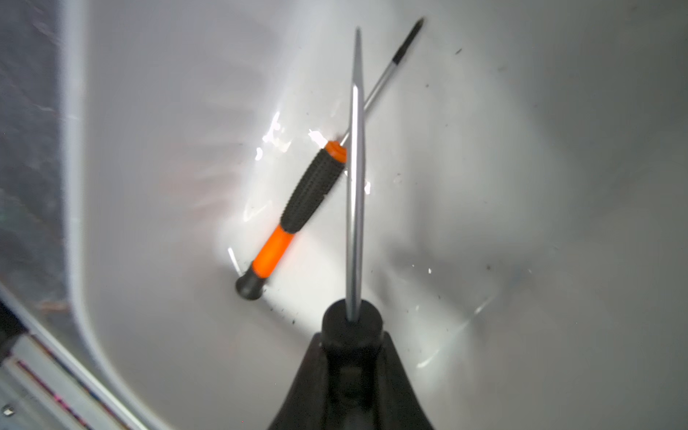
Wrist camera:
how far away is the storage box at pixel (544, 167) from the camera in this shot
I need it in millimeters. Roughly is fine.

99 millimeters.

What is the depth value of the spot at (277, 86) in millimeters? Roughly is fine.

109 millimeters.

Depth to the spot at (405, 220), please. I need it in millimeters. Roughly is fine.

120 millimeters.

